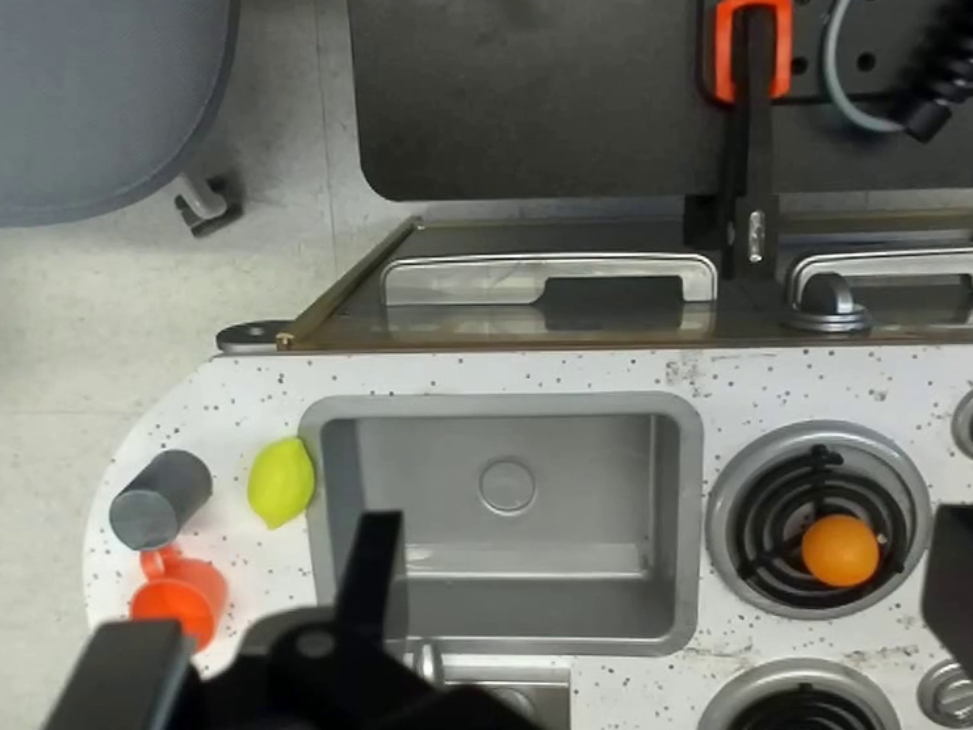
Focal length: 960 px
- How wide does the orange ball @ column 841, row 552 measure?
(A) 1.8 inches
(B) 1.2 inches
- A
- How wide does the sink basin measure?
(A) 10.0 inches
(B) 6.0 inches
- A
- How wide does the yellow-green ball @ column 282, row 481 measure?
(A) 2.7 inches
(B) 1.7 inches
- B
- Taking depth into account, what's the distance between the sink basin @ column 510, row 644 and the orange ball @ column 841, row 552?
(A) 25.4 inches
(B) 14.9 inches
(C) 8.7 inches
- C
